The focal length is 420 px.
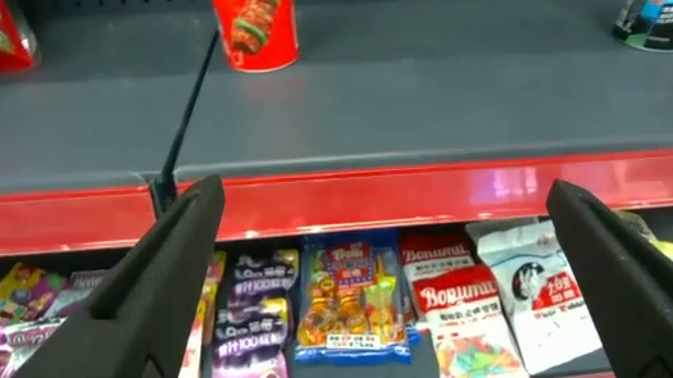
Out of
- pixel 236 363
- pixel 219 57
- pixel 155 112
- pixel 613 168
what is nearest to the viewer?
pixel 613 168

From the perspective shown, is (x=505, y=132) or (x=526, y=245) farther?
(x=526, y=245)

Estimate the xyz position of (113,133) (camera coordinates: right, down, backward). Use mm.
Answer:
(-159, -39, -310)

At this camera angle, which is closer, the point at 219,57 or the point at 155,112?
the point at 155,112

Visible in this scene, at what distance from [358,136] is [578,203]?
190 millimetres

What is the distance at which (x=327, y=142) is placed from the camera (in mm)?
286

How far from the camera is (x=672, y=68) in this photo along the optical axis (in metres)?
0.35

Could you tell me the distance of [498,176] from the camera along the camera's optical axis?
0.27 metres

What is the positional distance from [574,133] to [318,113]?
0.594 feet

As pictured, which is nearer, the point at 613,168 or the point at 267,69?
the point at 613,168

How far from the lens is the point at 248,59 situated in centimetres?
36.6

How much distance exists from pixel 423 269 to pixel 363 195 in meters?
0.43

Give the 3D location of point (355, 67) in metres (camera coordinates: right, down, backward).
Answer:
(0.017, -0.105, -0.370)

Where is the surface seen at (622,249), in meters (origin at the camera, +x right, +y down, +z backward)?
(0.067, 0.014, -0.095)

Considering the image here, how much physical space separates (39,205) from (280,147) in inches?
6.11

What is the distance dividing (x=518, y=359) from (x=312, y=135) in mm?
475

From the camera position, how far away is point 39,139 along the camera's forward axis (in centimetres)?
31.0

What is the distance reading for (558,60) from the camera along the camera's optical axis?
1.200 ft

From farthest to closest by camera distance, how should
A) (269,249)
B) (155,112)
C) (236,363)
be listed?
1. (269,249)
2. (236,363)
3. (155,112)

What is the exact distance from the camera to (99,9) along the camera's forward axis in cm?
49.0

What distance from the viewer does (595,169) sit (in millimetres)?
270

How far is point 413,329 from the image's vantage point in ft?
1.99

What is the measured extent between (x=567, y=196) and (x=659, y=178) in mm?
220
